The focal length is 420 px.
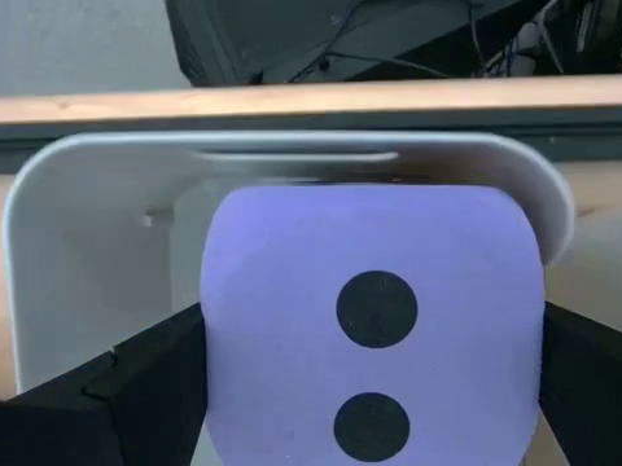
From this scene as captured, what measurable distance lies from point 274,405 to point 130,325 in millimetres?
101

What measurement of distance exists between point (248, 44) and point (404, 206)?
1.624 ft

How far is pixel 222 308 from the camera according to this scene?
0.292ft

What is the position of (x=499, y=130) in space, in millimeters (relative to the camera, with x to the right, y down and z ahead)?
(71, -39, 155)

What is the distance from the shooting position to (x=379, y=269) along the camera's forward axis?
0.09m

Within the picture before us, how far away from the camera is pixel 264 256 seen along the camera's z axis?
0.289 ft

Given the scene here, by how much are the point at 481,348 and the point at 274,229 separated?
5.0cm

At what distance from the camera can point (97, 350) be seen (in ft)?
0.50

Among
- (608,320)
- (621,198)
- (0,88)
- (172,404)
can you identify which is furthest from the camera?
(0,88)

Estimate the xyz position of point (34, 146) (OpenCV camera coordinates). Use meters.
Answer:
(-0.113, -0.035, 0.176)

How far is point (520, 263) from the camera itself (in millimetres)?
85

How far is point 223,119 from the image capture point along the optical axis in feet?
0.55

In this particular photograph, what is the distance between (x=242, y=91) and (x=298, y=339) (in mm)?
127

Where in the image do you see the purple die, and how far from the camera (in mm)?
(371, 325), 87 mm

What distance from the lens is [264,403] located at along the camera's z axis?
0.292 ft

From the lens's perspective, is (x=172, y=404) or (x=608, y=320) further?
(x=608, y=320)

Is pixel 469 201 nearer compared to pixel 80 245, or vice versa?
pixel 469 201

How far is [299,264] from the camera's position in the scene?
0.09 m
